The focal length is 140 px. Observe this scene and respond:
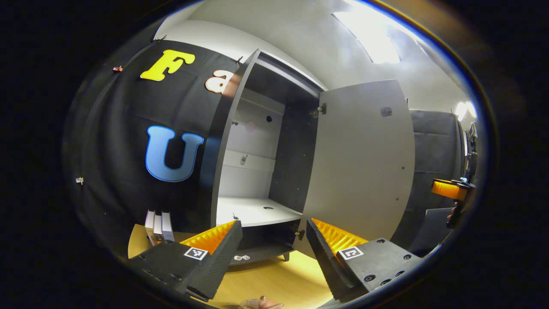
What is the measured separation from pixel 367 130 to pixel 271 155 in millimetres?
493

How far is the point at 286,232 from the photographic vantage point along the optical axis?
51.8 centimetres

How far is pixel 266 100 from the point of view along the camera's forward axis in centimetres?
68.9

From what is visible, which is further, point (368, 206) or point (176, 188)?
point (176, 188)

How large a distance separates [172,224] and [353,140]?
0.965 metres

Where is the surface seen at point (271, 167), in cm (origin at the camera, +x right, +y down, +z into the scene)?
(-0.5, 6.4, 72.1)

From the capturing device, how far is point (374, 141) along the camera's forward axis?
0.333m

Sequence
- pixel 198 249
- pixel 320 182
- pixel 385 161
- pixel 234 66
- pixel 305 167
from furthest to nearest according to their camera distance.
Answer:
1. pixel 234 66
2. pixel 305 167
3. pixel 320 182
4. pixel 385 161
5. pixel 198 249

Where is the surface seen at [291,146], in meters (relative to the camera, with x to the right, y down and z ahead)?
(0.091, -0.053, 0.640)

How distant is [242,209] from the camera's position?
0.466 meters

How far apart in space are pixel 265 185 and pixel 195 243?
636mm

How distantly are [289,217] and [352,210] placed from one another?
21.8cm

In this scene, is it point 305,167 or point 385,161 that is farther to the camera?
point 305,167

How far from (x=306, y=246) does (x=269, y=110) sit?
758mm

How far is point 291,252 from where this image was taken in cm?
57.9

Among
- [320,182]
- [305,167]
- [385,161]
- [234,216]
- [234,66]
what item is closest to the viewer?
[385,161]

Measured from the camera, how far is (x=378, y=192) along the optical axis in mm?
292

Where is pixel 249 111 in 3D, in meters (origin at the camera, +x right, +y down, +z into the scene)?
(-0.116, -0.256, 0.644)

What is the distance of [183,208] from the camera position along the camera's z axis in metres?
0.580

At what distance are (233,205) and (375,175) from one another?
513mm

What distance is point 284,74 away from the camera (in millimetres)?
429

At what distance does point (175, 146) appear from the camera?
562mm

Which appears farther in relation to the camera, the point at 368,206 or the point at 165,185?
the point at 165,185
